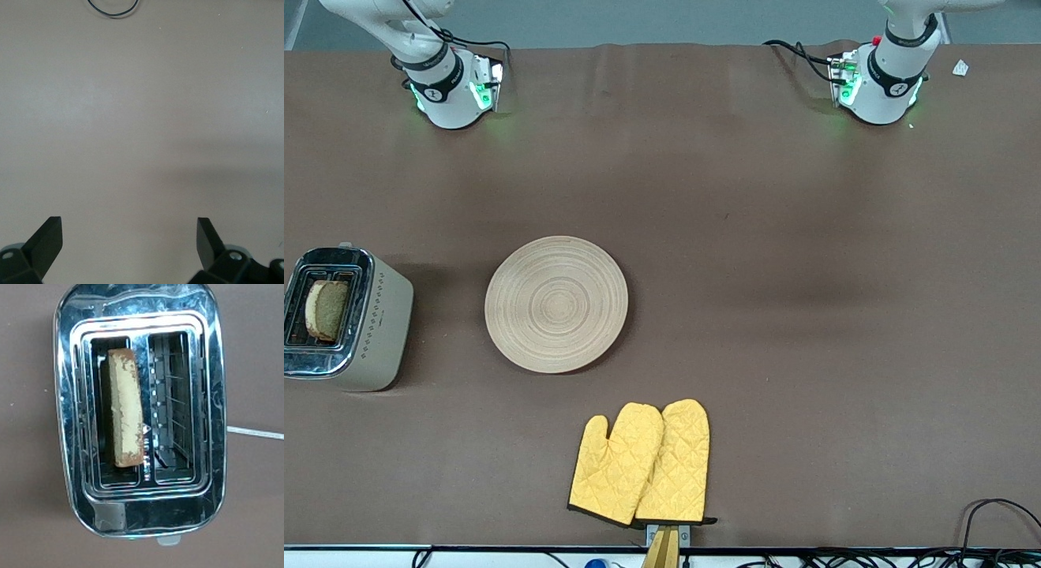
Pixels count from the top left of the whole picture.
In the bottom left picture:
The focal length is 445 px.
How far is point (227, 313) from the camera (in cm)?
56.7
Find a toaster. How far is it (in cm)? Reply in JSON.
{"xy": [75, 427], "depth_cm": 41.2}
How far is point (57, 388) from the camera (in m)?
0.409
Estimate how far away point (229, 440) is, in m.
0.590
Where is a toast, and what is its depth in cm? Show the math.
Pixel: (125, 408)
Endpoints: (122, 348), (130, 466)
Size in the image = sqrt((130 - 122)^2 + (466 - 348)^2) = 118 px
True size ≈ 10.1 cm
Distance = focal length * true size / size in the image = 445 * 10.1 / 118 = 38.1 cm
